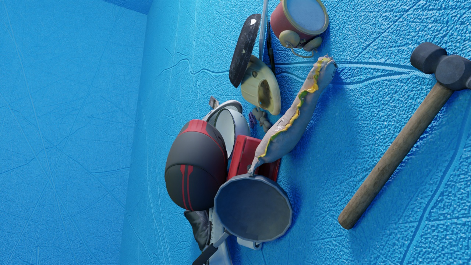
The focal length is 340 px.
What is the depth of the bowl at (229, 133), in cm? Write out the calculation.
Edge pixels: (225, 107), (229, 159)
Physical size across the line of sight ≈ 15.2 cm
Size in pixels = sqrt((229 - 225)^2 + (159 - 107)^2) = 52 px
Distance = focal length * physical size / size in pixels = 340 * 15.2 / 52 = 99.4 cm
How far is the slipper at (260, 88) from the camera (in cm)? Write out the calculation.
Edge pixels: (251, 55), (277, 114)
Physical size across the line of sight ≈ 17.4 cm
Size in pixels = sqrt((277 - 251)^2 + (114 - 55)^2) = 64 px
Distance = focal length * physical size / size in pixels = 340 * 17.4 / 64 = 92.4 cm
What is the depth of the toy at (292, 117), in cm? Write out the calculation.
Edge pixels: (332, 59), (251, 176)
Physical size across the line of sight ≈ 29.5 cm
Size in pixels = sqrt((332 - 251)^2 + (176 - 59)^2) = 142 px
Distance = focal length * physical size / size in pixels = 340 * 29.5 / 142 = 70.6 cm
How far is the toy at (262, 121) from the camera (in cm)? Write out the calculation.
Edge pixels: (254, 107), (268, 129)
Physical size across the line of sight ≈ 7.2 cm
Size in pixels = sqrt((268 - 254)^2 + (129 - 107)^2) = 26 px
Distance = focal length * physical size / size in pixels = 340 * 7.2 / 26 = 94.2 cm
